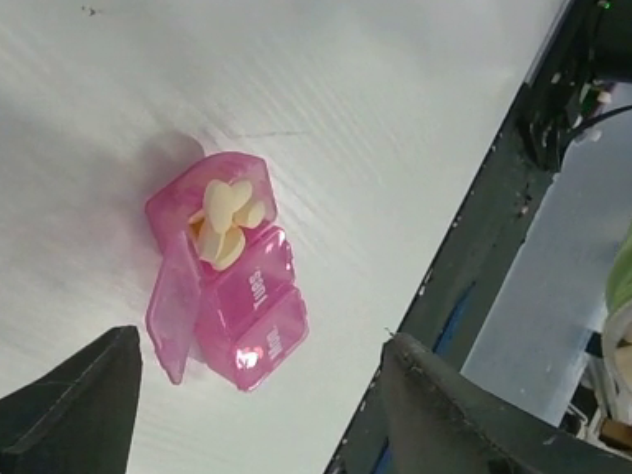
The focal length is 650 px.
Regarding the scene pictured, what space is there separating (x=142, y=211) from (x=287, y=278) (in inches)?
2.38

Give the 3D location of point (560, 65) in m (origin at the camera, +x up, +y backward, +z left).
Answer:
(0.112, -0.441, -0.158)

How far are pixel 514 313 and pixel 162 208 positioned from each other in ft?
1.350

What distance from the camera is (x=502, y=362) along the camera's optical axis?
56.4cm

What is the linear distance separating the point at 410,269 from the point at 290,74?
0.169 m

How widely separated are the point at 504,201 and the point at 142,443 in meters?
0.306

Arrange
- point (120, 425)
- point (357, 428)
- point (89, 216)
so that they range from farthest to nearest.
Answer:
point (357, 428) → point (89, 216) → point (120, 425)

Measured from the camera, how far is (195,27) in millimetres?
199

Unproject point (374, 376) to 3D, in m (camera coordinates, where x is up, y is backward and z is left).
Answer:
(-0.083, -0.383, -0.034)

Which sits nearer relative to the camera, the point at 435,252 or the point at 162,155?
the point at 162,155

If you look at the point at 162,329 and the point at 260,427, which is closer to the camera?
the point at 162,329

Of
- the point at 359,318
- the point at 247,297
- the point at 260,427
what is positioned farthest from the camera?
the point at 359,318

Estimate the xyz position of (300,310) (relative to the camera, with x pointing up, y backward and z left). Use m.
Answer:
(-0.028, -0.248, 0.006)

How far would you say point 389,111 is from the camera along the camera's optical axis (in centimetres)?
30.6

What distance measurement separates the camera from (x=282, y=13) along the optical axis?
0.228 metres

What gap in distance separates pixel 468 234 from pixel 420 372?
0.315 meters

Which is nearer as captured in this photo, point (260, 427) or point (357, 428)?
point (260, 427)

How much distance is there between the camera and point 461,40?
0.342m

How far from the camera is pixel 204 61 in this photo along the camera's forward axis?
0.206m

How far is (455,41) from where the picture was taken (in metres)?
0.336

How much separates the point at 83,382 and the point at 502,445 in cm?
6.7

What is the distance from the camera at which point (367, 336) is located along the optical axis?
0.360 meters

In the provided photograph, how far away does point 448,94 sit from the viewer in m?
0.349
